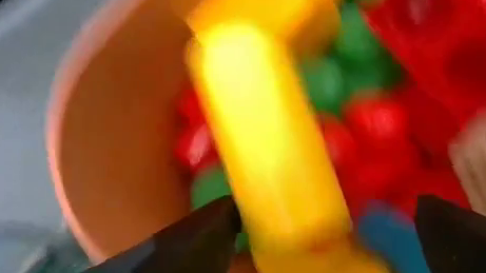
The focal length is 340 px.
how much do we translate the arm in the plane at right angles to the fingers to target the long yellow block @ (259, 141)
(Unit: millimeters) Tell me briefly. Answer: Go 21 mm left and 23 mm up.
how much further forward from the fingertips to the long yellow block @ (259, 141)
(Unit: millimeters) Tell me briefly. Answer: It's 6 mm.
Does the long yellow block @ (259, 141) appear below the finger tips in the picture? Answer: No.
